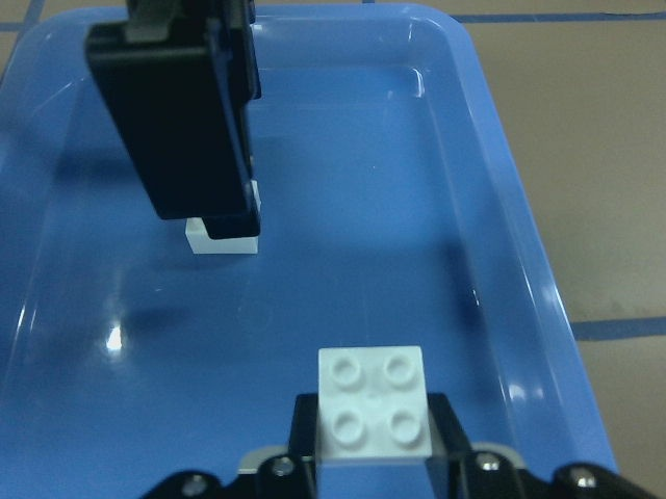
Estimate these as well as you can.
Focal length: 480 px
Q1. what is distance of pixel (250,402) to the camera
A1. 20.8 cm

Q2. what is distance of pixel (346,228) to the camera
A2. 25.5 cm

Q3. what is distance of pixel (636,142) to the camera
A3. 29.8 cm

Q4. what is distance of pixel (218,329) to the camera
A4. 22.4 cm

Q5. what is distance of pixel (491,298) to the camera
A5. 22.7 cm

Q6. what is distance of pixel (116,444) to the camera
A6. 19.8 cm

